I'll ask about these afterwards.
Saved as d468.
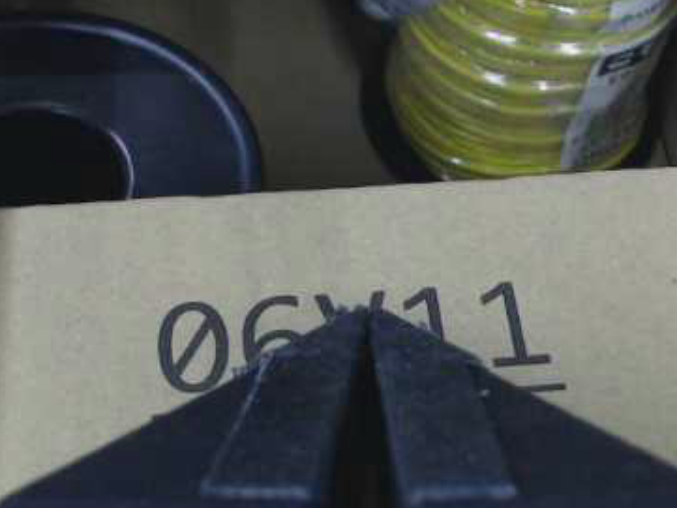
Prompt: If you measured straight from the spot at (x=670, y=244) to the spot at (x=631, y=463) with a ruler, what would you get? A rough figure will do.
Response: about 83 mm

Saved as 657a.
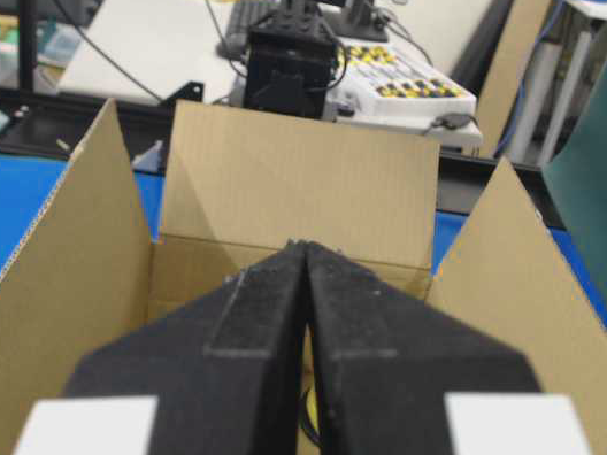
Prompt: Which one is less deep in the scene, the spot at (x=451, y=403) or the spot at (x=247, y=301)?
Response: the spot at (x=451, y=403)

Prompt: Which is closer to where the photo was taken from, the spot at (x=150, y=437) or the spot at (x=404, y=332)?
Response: the spot at (x=150, y=437)

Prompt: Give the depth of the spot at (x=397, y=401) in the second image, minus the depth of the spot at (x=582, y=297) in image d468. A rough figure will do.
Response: -88 mm

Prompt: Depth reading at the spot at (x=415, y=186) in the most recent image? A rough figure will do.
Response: about 466 mm

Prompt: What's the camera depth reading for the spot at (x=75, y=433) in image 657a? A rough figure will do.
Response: about 79 mm

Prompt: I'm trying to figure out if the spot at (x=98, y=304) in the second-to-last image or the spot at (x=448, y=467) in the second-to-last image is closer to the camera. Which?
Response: the spot at (x=448, y=467) in the second-to-last image

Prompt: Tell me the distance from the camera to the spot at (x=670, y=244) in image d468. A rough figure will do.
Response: about 179 mm

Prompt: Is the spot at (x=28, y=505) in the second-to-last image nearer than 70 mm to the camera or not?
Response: no

